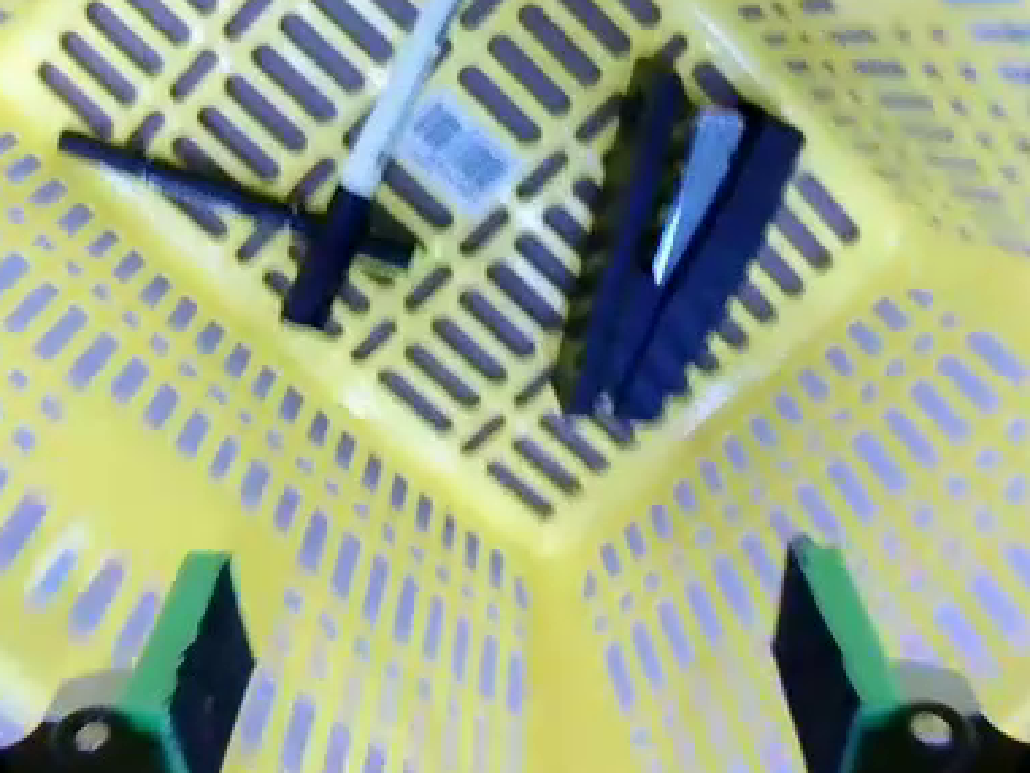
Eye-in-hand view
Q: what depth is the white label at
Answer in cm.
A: 32.0 centimetres
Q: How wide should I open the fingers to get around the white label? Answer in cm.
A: 3.8 centimetres
